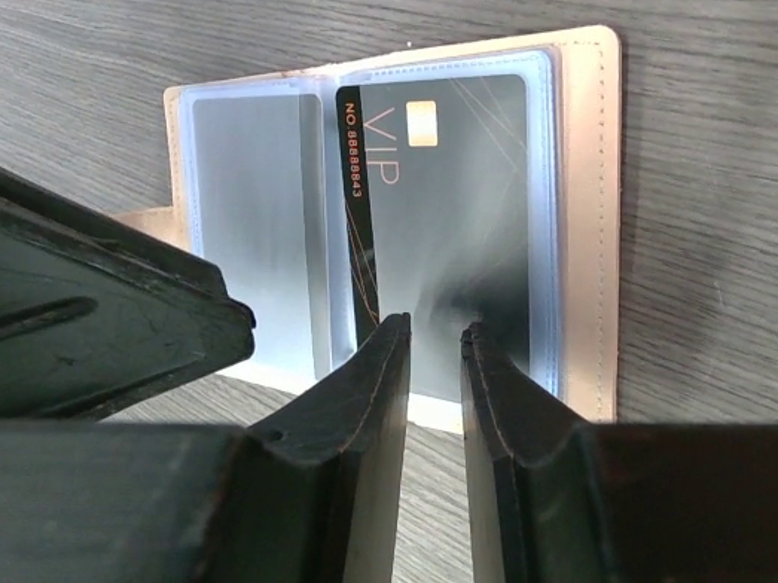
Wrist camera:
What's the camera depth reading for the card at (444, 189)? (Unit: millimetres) I'd estimate 143 millimetres.
